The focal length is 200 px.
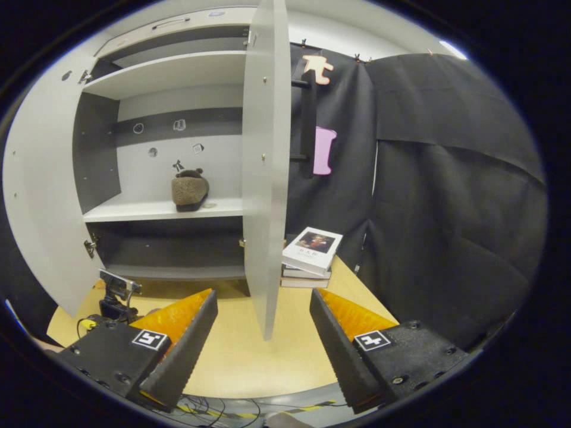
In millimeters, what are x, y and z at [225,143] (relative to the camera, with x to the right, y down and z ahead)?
(-208, -290, 616)

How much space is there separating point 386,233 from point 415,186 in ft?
1.247

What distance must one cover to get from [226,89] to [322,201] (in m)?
0.821

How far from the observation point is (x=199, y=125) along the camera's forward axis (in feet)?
1.834

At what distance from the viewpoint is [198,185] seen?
0.426 metres

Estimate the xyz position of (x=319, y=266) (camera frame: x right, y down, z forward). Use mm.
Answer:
(123, 206, 635)

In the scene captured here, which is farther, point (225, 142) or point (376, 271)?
point (376, 271)

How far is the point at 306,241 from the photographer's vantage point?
0.794m

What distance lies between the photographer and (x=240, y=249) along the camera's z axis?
60.9 cm

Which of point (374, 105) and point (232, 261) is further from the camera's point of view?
point (374, 105)

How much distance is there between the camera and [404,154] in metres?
0.822

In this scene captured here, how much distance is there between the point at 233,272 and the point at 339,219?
0.832 metres

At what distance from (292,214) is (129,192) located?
0.841 meters

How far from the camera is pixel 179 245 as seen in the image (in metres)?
0.585

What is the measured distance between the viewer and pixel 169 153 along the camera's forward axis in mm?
563

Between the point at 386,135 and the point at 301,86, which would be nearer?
the point at 301,86

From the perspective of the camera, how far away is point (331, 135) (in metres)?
0.957

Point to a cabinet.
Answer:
(59, 178)
